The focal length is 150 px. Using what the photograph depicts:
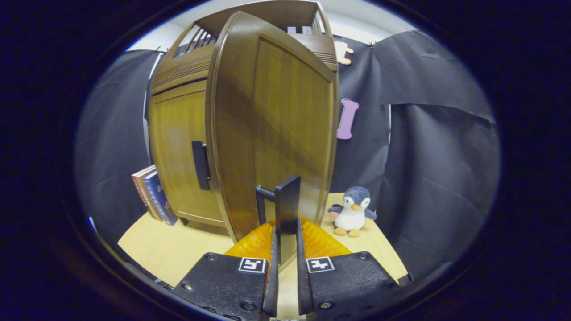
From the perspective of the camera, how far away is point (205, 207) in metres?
0.393

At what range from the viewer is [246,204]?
0.457ft

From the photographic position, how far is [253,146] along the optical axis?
0.443 ft

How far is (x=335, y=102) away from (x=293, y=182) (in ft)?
0.822

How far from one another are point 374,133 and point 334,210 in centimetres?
72.3

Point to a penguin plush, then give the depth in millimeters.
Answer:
(352,211), 436 millimeters

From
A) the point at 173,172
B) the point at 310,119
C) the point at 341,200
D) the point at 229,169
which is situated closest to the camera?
the point at 229,169

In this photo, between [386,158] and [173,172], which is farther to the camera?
[386,158]

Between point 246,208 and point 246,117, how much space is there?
0.337 feet

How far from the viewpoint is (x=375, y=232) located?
17.47 inches

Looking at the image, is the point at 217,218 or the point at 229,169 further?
the point at 217,218

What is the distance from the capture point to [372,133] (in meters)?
0.849

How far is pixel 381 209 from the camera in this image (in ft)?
2.892

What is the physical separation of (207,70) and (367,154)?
1.034 metres

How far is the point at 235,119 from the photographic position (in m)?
0.111

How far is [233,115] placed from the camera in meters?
0.108

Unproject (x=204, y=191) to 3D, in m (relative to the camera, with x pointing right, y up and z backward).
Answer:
(-0.244, -0.091, -0.369)

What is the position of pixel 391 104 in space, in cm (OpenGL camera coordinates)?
(68.7, 44.4, -65.9)
